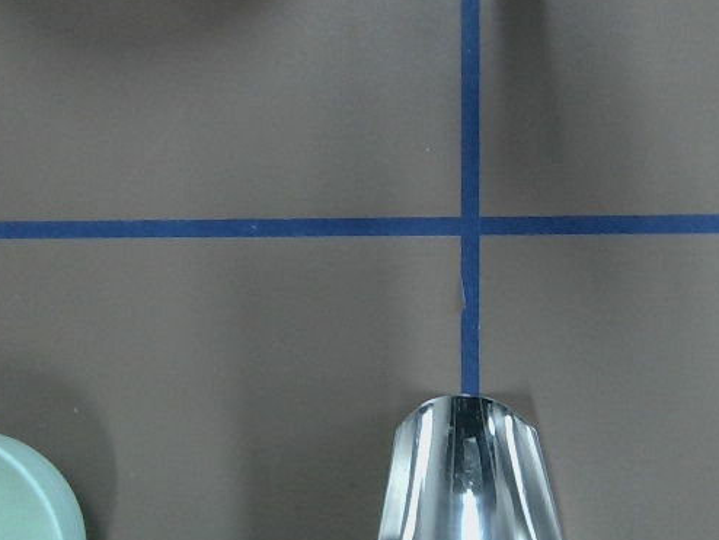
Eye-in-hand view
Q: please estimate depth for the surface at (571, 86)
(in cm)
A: 36 cm
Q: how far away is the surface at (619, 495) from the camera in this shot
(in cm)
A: 35 cm
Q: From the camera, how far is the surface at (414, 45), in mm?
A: 370 mm
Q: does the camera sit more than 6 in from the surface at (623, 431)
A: yes
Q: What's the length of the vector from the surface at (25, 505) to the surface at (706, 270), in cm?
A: 39 cm
